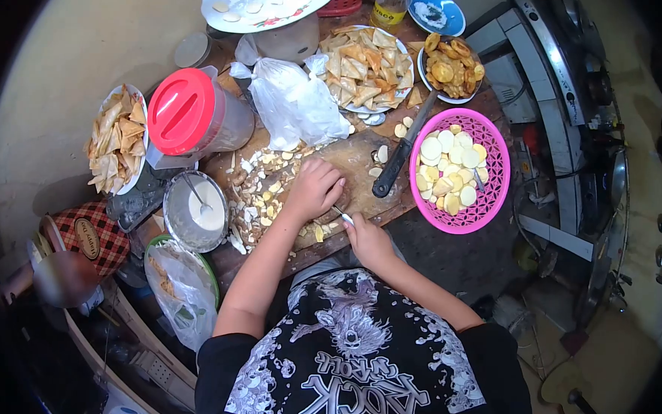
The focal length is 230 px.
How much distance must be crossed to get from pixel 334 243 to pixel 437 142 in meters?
0.331

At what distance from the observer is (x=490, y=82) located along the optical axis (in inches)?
43.34

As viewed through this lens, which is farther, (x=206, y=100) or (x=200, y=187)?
(x=200, y=187)

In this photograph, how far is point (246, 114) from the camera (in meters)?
0.474

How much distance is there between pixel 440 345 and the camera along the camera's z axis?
20.7 cm

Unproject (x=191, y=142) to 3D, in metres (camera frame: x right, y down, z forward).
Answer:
(-0.192, -0.088, 0.267)

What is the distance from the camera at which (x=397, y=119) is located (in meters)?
0.482

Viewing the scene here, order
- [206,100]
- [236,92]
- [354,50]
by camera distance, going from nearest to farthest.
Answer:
[206,100], [354,50], [236,92]

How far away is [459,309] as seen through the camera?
1.062 feet

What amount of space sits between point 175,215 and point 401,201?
20.87 inches

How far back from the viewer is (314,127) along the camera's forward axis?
0.440m

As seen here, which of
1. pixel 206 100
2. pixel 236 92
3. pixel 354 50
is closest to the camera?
pixel 206 100

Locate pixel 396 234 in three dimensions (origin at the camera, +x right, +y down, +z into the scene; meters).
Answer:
(0.389, 0.162, 1.344)

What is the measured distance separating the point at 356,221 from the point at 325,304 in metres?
0.192

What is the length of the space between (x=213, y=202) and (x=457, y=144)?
0.594 m

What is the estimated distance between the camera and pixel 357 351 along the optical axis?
23.3 cm

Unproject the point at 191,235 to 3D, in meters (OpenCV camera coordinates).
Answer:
(-0.333, 0.066, 0.478)

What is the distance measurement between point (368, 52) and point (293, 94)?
165mm

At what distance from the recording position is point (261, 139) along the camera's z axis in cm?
48.8

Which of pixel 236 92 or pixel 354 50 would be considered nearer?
pixel 354 50

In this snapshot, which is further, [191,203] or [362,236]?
[191,203]

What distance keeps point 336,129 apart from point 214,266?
456 millimetres

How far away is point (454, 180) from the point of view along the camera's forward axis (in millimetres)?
471
